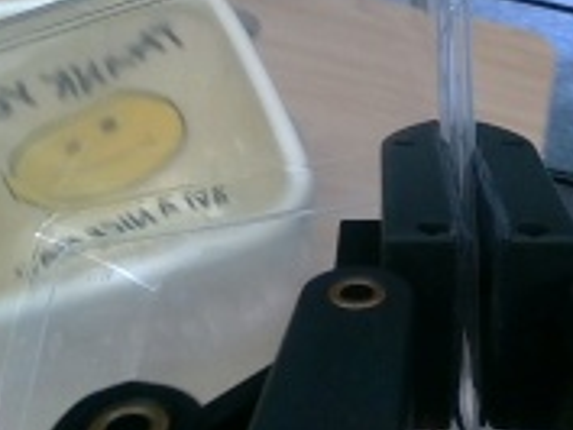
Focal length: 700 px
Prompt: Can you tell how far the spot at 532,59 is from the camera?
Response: Roughly 0.519 m

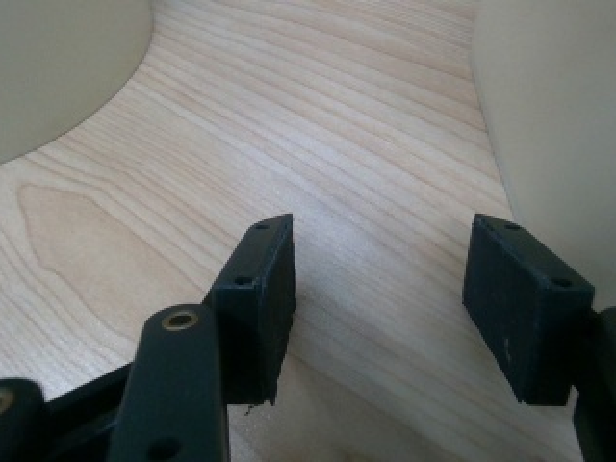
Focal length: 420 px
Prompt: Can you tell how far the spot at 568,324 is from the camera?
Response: Roughly 0.063 m

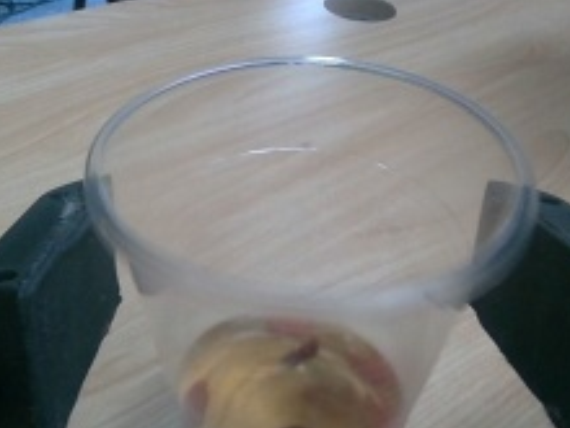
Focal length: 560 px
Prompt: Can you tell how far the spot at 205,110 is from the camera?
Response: Roughly 0.103 m

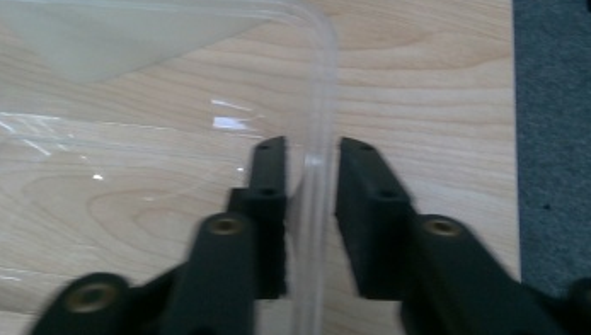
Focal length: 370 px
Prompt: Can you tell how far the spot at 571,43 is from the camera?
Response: Roughly 0.976 m

